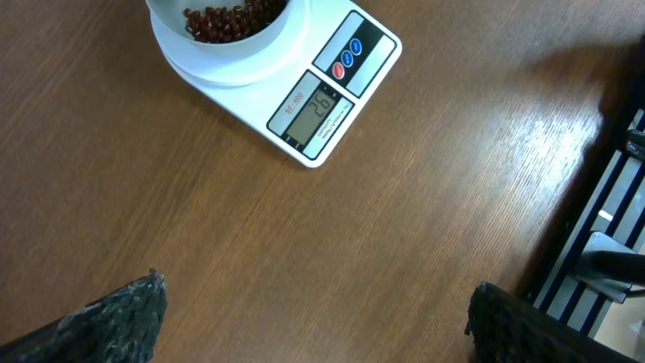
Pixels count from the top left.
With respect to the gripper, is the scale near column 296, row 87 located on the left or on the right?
My answer: left.

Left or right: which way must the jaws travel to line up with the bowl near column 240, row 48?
That's left.

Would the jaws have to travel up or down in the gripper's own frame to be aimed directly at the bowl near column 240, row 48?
It's up.

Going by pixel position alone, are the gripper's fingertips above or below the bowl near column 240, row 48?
In the camera image, the gripper's fingertips are below the bowl near column 240, row 48.

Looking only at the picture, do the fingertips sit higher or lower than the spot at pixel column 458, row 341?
The fingertips are higher in the picture.

